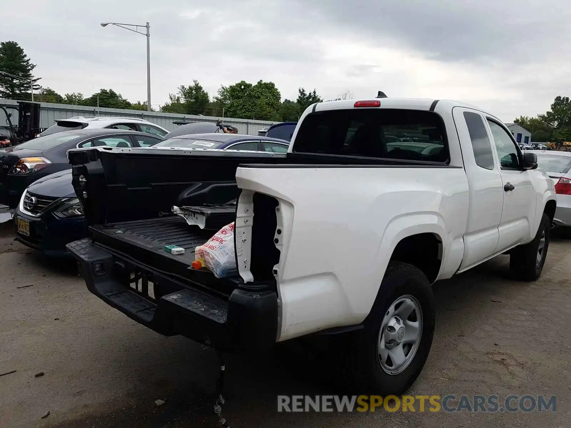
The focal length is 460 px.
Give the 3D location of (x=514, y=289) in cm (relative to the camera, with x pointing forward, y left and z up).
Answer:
(533, -267, -88)

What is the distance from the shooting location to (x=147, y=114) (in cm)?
2359

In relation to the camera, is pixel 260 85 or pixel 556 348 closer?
pixel 556 348

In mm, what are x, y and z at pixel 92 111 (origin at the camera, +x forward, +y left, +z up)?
(21828, 9202, 4904)

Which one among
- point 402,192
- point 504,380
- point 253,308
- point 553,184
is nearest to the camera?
point 253,308

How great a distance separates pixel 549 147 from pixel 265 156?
43.3 metres

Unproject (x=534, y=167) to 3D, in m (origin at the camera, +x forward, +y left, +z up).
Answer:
(4.59, -2.50, 0.46)

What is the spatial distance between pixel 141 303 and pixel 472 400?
2225 mm

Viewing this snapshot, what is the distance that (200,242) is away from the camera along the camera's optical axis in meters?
3.14

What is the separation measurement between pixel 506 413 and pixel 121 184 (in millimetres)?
3073

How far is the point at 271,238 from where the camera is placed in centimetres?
217

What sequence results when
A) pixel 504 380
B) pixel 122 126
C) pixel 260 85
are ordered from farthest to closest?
pixel 260 85 → pixel 122 126 → pixel 504 380

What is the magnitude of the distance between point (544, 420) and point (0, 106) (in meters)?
19.5

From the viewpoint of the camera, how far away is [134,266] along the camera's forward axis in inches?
116

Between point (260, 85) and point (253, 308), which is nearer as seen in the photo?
point (253, 308)

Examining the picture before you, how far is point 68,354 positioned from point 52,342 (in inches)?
11.1

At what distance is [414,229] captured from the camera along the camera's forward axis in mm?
2789

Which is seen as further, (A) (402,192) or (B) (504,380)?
(B) (504,380)

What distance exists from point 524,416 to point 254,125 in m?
26.7

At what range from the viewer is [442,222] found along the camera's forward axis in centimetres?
312

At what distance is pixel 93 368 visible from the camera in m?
3.25

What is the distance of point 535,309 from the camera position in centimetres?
471

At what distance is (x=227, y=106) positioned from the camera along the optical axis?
63.5 m
